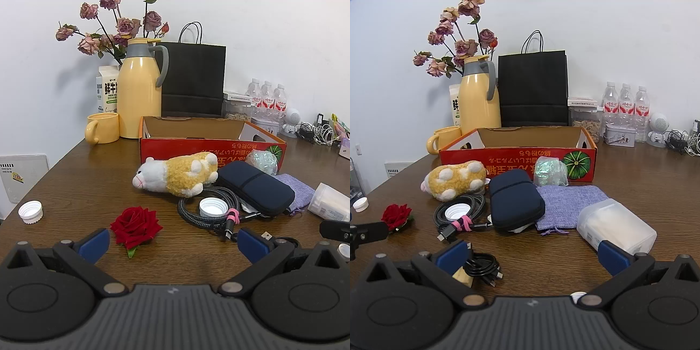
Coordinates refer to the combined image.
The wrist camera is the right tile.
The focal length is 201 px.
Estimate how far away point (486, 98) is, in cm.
55.8
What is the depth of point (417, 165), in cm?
54.7
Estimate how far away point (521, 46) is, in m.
0.652
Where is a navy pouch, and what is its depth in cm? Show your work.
Position in the image: (515, 205)
Edges: (490, 207), (537, 191)
Apparent span = sqrt((537 - 490)^2 + (207 - 191)^2) = 50 px
Real span: about 7.0 cm
Distance from the camera = focal length * real span / apparent span = 201 * 7.0 / 50 = 28.1 cm
